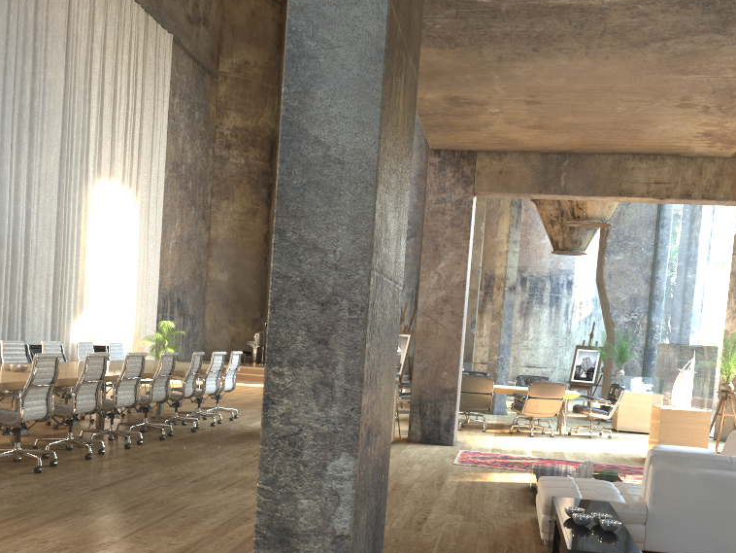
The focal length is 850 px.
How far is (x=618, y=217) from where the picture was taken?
57.0 ft

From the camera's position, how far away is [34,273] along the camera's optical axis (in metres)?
16.4

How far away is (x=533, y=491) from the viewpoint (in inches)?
307

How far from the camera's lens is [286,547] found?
3656 mm

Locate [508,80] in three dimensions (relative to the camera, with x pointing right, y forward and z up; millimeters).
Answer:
(1314, 8441, 1817)

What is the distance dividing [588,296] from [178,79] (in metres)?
12.8

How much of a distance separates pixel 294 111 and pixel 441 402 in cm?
788

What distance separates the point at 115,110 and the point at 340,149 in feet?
55.9

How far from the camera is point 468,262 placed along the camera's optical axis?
11384mm

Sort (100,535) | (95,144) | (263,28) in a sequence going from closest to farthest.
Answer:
1. (100,535)
2. (95,144)
3. (263,28)

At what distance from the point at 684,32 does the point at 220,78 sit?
21.2m

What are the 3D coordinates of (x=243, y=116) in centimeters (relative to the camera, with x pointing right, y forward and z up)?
(-383, 2691, 483)

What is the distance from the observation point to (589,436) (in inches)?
535

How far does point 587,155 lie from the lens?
36.7 feet

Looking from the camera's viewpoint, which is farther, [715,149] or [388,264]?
[715,149]

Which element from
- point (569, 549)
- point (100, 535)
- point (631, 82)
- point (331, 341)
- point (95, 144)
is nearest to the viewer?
point (331, 341)

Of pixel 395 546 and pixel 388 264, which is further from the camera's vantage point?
pixel 395 546

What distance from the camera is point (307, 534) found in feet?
12.0

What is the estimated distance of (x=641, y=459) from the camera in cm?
1124

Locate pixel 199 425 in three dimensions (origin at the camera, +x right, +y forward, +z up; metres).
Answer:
(-2.31, 11.46, -2.02)

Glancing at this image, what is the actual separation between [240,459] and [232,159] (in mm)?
19033

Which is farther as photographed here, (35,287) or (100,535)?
(35,287)

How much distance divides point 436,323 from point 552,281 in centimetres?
1378
